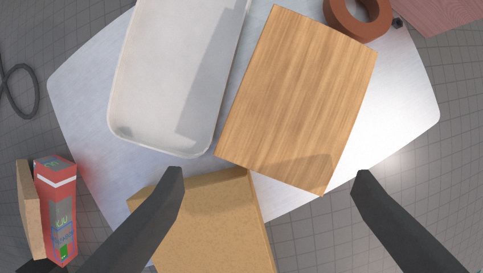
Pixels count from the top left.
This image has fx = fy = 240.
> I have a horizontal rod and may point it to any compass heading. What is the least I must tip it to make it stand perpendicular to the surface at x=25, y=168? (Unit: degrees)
0 degrees
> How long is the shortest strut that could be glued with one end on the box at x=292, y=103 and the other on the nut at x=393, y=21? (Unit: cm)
6.0 centimetres
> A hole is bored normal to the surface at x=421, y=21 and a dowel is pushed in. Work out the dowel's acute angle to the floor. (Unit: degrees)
0 degrees
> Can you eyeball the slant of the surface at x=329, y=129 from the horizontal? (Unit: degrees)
0 degrees
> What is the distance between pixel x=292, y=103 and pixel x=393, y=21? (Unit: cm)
13.9 centimetres
